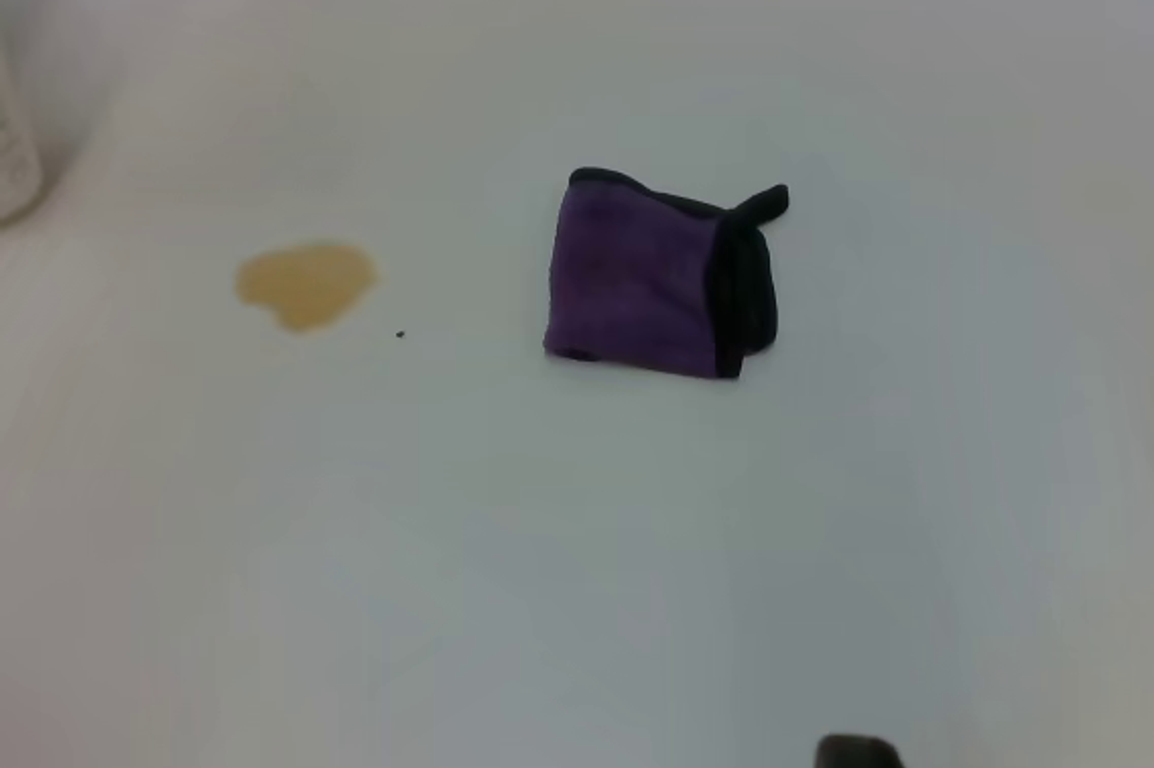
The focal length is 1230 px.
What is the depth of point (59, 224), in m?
0.63
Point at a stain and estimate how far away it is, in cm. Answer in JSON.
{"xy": [309, 285], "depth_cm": 61.4}
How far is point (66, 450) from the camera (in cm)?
56.0
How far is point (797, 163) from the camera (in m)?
0.67
